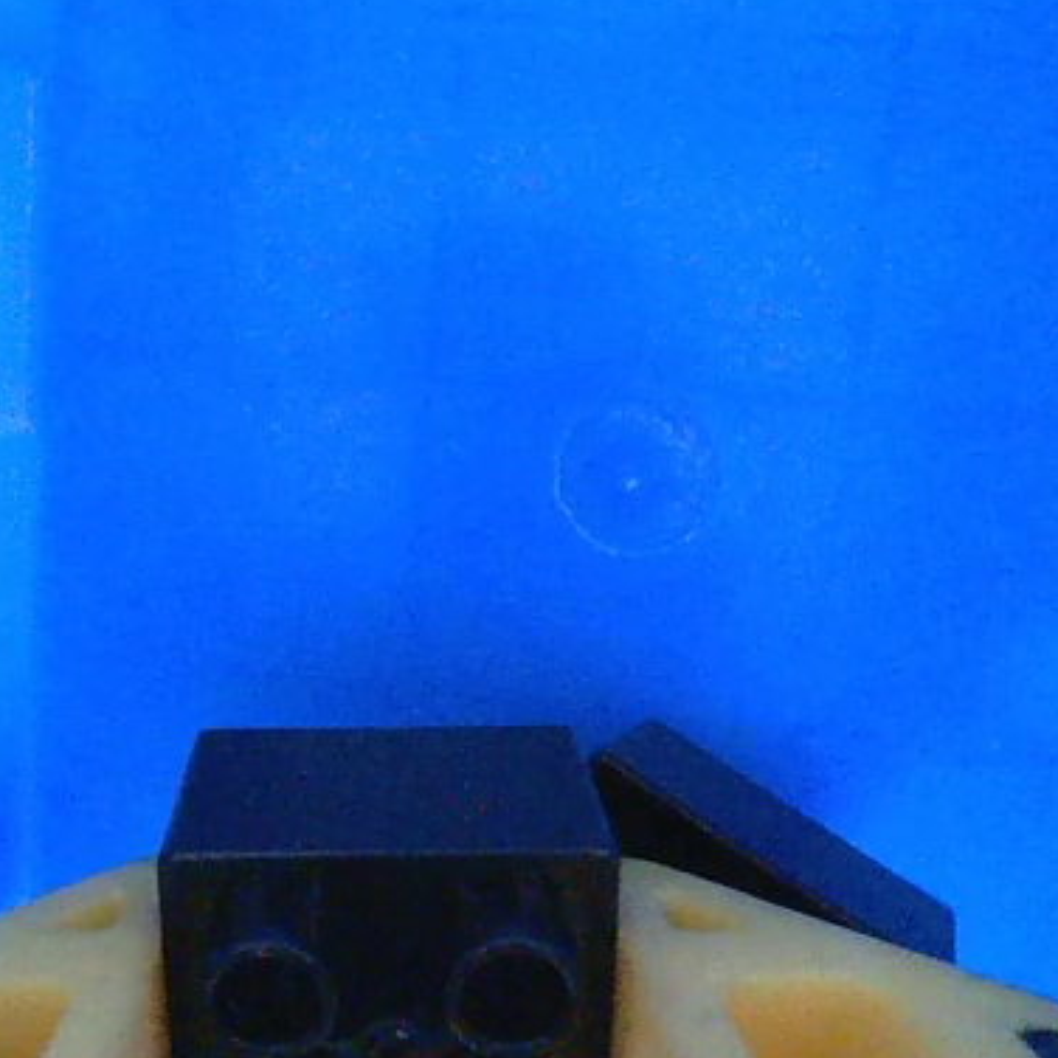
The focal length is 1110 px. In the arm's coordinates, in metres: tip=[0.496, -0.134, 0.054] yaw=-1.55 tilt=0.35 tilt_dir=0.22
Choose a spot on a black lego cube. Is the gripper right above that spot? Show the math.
Black lego cube: pixel (386, 811)
Spot straight below the gripper: (390, 922)
Error right in the image ≈ 0.000 m
Error up in the image ≈ 0.015 m
Image right, in the arm's axes = (cos(yaw), sin(yaw)) = (cos(-1.55), sin(-1.55)) = (0.021, -1.000)
Image up, in the arm's axes = (-sin(yaw), cos(yaw)) = (1.000, 0.021)
Move = error right × image right + error up × image up = 0.000 × (0.021, -1.000) + 0.015 × (1.000, 0.021) = (0.015, 0.000) m
Goal = tip + move = (0.496, -0.134) + (0.015, 0.000) = (0.511, -0.134) m
Length of the move = √(0.015² + 0.000²) = 0.015 m
Lined up (within 0.02 m)? 0.015 < 0.02, so yes
